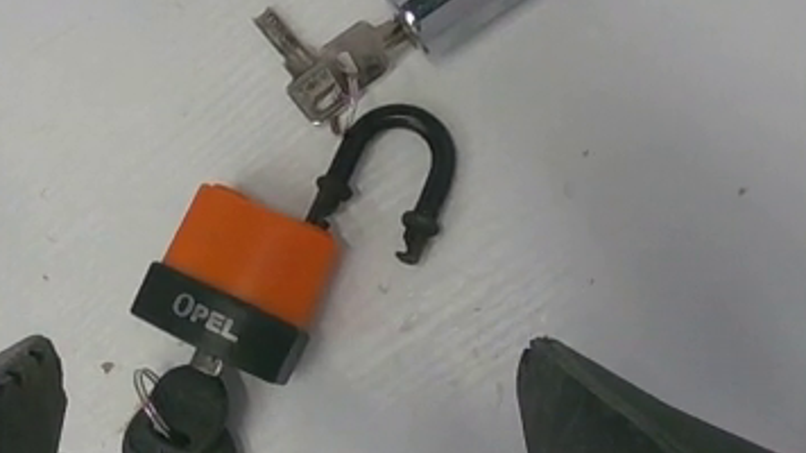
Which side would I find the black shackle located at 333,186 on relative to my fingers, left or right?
Right

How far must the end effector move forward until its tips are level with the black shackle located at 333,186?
Approx. 3.3 inches

